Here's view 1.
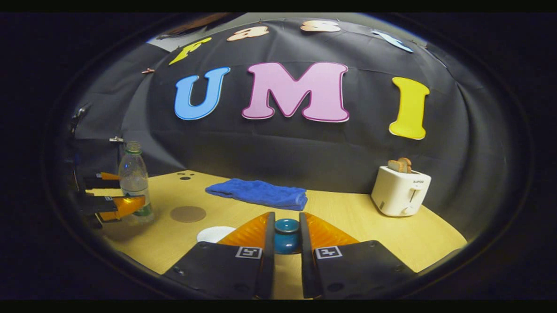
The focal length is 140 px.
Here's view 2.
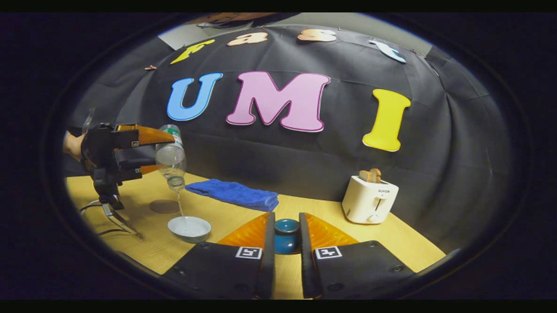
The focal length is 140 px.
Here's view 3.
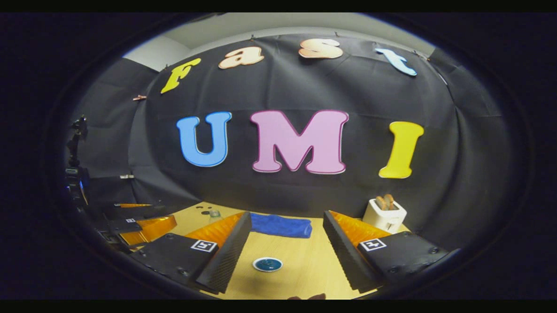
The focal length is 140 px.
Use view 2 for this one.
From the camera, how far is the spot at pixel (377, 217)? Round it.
31 cm
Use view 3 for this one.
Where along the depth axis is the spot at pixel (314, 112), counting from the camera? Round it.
49 cm
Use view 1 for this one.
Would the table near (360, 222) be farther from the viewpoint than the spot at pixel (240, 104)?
nope
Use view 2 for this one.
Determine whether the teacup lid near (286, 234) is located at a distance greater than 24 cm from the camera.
nope
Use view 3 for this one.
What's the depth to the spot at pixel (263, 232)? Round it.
54 cm
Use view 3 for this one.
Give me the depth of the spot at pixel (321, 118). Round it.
49 cm
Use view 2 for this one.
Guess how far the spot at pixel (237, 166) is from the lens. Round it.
57 cm
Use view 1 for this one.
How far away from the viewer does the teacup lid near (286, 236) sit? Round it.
11 cm
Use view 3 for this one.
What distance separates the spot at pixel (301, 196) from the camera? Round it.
57 cm
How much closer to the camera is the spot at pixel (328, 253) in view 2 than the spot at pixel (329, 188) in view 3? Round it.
48 cm
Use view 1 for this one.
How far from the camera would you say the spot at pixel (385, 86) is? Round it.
34 cm
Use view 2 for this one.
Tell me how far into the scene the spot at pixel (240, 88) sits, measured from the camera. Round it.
50 cm
